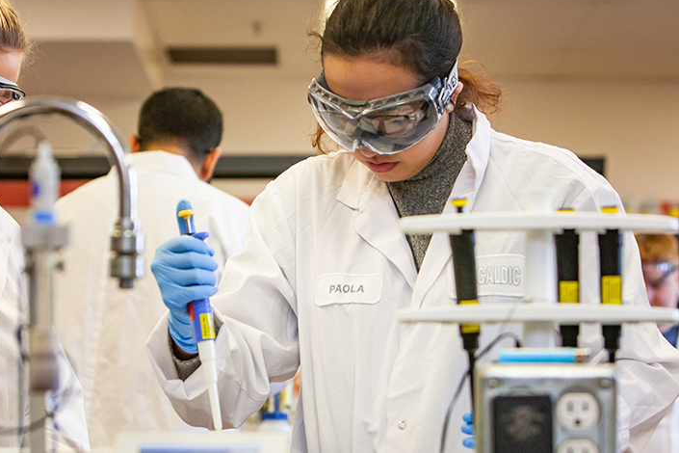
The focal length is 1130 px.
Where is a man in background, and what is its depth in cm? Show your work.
Location: (133, 312)
Edge pixels: (91, 441), (186, 89)
Size in the image = √((186 - 91)² + (441 - 89)²) = 365 px
Real size ≈ 69.3 cm
Distance = focal length × real size / size in the image = 1130 × 69.3 / 365 = 214.5 cm
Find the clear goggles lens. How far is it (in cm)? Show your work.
Location: (381, 116)
Edge pixels: (317, 120), (443, 110)
Size in the image = √((443 - 317)² + (120 - 110)²) = 126 px
Real size ≈ 14.4 cm
Distance = focal length × real size / size in the image = 1130 × 14.4 / 126 = 129.1 cm
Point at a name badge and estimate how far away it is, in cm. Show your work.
Location: (349, 288)
Edge pixels: (317, 291), (380, 287)
Size in the image = √((380 - 317)² + (291 - 287)²) = 63 px
Real size ≈ 7.8 cm
Distance = focal length × real size / size in the image = 1130 × 7.8 / 63 = 139.9 cm
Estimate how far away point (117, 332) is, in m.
2.11
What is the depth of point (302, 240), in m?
1.45
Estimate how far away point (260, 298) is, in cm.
139.6
